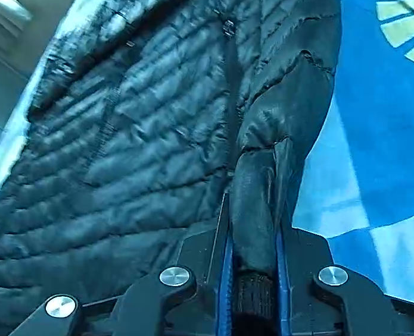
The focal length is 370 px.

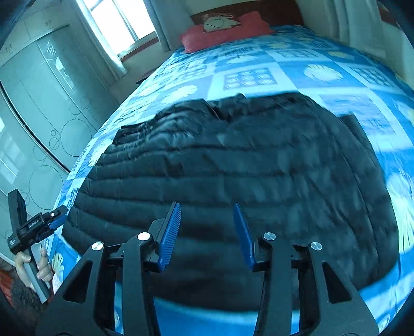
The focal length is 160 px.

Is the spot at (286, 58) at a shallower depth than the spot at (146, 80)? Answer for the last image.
yes
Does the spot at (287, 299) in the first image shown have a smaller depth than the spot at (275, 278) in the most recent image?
no
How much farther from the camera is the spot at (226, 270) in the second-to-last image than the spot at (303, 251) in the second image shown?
30 millimeters
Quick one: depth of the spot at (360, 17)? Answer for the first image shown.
220 millimeters
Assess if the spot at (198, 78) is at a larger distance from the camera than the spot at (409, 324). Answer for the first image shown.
yes
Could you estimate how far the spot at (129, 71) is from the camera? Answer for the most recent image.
1759 millimeters
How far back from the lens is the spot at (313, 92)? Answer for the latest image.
297 millimeters
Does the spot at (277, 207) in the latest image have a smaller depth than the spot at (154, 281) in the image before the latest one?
no
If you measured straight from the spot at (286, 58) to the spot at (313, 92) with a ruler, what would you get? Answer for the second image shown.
296 millimeters
